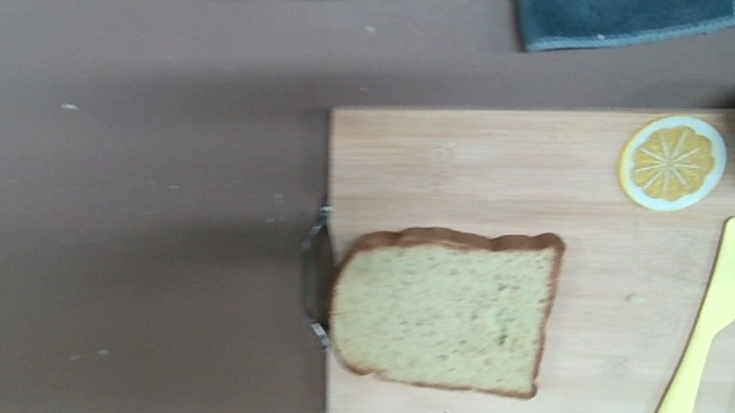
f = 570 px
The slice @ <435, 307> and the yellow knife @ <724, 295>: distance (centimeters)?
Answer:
18.7cm
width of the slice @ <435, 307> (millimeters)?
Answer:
140mm
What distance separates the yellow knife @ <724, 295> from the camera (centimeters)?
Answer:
36.4cm
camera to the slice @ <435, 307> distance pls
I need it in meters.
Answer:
0.375m
